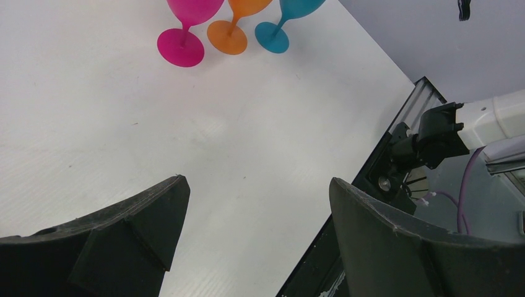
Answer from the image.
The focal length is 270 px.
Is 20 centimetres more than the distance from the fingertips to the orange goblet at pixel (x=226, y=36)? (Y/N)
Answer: N
